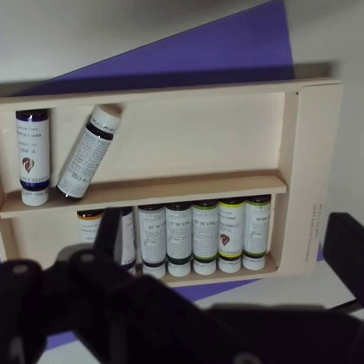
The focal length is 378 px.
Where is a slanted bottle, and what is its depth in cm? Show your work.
Position in the image: (89, 153)
Endpoints: (74, 142), (104, 157)
Size in pixels = √((104 − 74)² + (157 − 142)²) = 34 px
True size ≈ 2.7 cm
Distance from the camera = focal length × true size ÷ size in pixels = 378 × 2.7 ÷ 34 = 30.0 cm
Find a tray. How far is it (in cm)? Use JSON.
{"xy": [310, 174], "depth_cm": 32.1}
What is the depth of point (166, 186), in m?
0.34
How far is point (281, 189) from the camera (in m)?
0.33
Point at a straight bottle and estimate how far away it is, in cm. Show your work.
Position in the image: (33, 148)
Endpoints: (18, 158), (50, 157)
Size in pixels = √((50 − 18)² + (158 − 157)²) = 32 px
True size ≈ 2.4 cm
Distance from the camera = focal length × true size ÷ size in pixels = 378 × 2.4 ÷ 32 = 28.3 cm
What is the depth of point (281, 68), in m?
0.31
